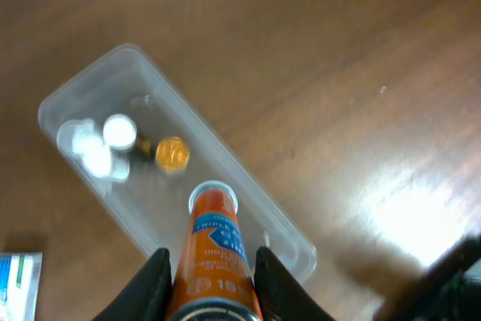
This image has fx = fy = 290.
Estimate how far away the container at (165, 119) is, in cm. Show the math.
Real size ≈ 17.6 cm
Edge pixels: (126, 232), (224, 146)
Size in pixels = √((224 − 126)² + (232 − 146)²) = 130 px
Distance from the camera = focal length × real size / size in pixels = 290 × 17.6 / 130 = 39.3 cm
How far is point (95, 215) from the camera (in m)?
0.383
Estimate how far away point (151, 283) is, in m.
0.070
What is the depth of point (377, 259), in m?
0.403
